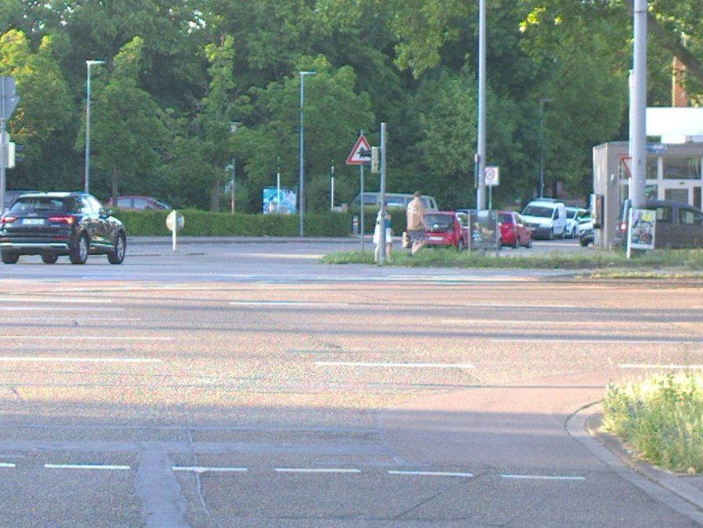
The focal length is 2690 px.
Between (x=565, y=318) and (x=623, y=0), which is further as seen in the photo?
(x=623, y=0)

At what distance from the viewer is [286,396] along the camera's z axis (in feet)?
71.1

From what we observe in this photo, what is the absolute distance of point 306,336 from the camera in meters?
28.7

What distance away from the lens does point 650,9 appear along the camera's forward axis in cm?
7169

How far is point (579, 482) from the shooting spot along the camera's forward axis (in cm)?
1619

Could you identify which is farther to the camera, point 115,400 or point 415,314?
point 415,314

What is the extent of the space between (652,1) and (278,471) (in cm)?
5601

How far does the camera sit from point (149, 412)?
19.8 metres

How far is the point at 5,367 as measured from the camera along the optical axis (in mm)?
23936

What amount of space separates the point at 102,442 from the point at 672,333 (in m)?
13.8

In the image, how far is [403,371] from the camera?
25.0 meters

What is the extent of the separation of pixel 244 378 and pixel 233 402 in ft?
9.89

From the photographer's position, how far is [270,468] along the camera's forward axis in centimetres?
1630

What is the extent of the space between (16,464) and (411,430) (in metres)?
3.98

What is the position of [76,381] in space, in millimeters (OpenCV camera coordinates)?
(-2330, 989, 22679)

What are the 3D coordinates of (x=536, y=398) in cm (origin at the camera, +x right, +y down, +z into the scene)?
(152, 110, 2234)

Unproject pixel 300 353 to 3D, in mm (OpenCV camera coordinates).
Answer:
(-504, 880, 26587)

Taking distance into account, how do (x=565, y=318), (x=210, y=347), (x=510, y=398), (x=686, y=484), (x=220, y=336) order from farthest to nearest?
(x=565, y=318) → (x=220, y=336) → (x=210, y=347) → (x=510, y=398) → (x=686, y=484)

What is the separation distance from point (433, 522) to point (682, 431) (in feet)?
12.1

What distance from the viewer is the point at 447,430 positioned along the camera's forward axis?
19157mm

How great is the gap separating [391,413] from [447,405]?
121cm

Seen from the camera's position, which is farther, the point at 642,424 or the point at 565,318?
the point at 565,318

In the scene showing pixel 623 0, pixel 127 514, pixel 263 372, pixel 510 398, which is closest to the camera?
pixel 127 514
